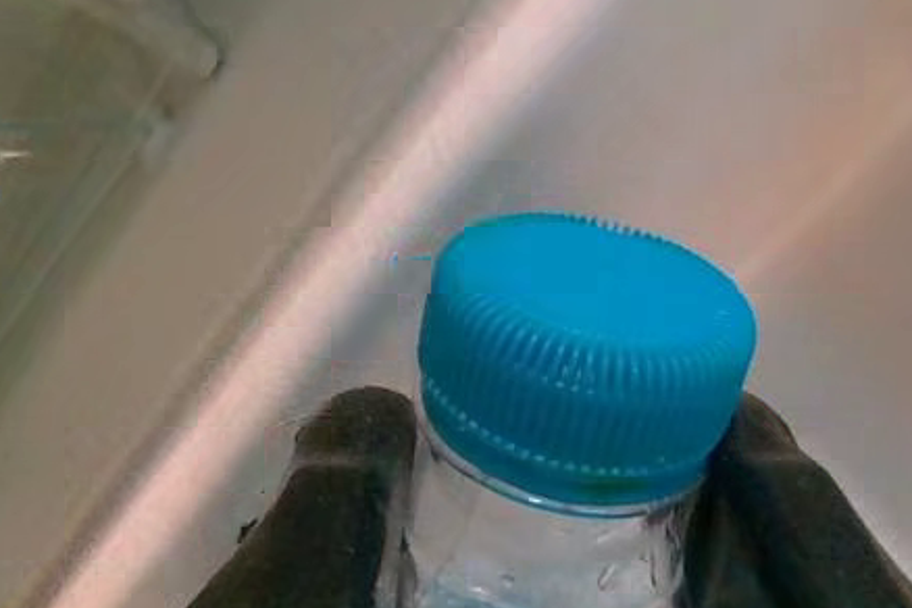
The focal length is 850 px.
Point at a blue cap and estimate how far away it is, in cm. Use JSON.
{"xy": [586, 346], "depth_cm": 6.8}
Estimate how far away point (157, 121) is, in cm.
27.9
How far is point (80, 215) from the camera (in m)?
0.287
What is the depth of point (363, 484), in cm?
7.0
